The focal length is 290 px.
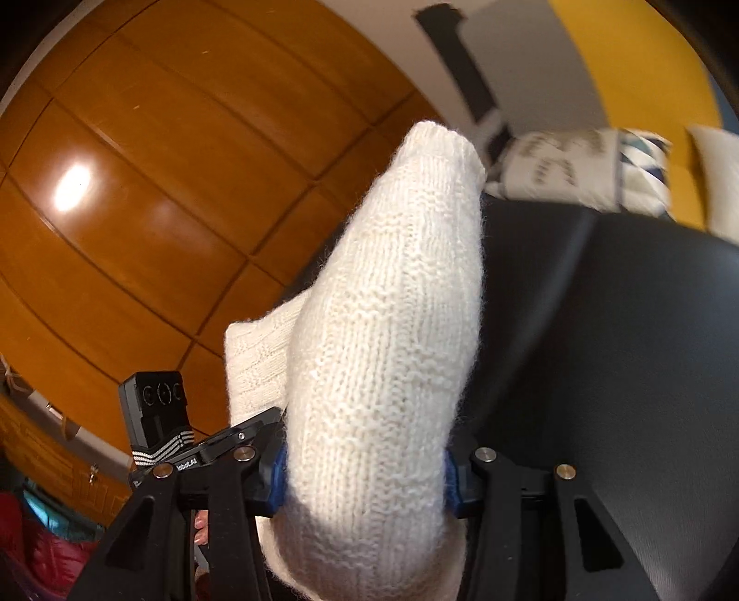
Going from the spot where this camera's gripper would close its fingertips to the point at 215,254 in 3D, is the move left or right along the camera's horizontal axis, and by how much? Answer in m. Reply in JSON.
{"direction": "left", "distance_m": 0.556}

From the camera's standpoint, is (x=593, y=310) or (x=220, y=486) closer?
(x=220, y=486)

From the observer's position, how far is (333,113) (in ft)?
3.06

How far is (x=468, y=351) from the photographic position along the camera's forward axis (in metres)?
0.10

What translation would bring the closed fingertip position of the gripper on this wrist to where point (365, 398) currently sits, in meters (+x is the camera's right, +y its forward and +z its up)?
(-0.001, -0.044, 0.013)

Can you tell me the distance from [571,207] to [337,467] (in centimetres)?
44.3

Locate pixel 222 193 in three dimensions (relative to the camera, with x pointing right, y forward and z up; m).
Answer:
(-0.519, 0.862, 0.471)

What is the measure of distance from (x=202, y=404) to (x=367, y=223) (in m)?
1.28

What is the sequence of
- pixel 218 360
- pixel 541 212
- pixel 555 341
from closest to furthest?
pixel 555 341 < pixel 541 212 < pixel 218 360

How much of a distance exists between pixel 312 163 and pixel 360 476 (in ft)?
3.75

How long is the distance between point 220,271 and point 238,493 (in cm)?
106.2

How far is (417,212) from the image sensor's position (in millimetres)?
115

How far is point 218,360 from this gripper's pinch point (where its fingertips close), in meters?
1.12

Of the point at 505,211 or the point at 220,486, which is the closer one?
the point at 220,486

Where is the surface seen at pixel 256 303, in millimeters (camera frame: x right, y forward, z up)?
(-429, 1063, 78)

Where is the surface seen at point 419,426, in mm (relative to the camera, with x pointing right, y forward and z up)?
(17, 84, -33)

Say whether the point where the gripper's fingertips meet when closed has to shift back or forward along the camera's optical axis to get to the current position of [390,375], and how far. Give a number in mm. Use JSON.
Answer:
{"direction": "back", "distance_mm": 41}

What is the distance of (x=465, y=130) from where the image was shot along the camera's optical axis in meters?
1.13

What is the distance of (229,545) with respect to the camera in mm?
43

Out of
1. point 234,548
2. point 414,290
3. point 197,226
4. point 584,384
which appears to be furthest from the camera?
point 197,226

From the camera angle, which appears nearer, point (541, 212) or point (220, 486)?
point (220, 486)

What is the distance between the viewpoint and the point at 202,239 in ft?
2.90

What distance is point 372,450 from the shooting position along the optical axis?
3.11 inches

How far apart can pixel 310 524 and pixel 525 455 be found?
22.7 centimetres

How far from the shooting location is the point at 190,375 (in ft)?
3.33

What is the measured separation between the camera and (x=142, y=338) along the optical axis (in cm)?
87.0

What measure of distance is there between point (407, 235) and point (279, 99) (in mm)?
1150
